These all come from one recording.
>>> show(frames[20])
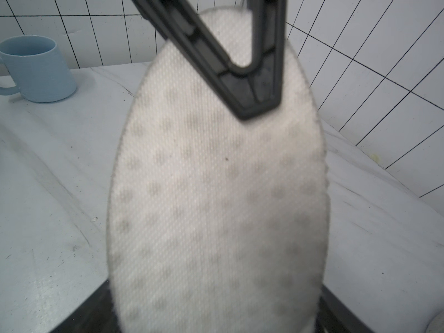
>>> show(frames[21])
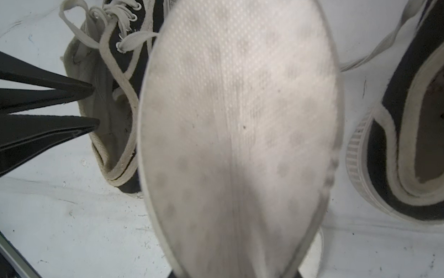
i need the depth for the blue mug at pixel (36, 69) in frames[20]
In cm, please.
32.1 cm.
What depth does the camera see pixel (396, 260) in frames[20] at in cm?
31.8 cm.
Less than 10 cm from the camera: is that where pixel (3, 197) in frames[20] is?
No.
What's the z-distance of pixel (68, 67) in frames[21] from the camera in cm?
21.6 cm.
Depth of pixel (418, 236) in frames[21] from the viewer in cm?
17.5 cm.
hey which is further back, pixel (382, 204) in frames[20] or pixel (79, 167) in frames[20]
Pixel (382, 204) in frames[20].
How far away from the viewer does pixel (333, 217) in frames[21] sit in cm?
20.0 cm.
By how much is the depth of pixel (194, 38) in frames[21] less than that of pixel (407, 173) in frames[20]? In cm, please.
35.9 cm.
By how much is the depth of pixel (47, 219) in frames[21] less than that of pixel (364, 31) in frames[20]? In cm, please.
6.4 cm.
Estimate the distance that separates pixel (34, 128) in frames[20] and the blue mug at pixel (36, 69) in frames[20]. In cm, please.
10.4 cm.
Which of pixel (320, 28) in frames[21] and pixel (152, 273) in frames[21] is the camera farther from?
Pixel (152, 273) in frames[21].
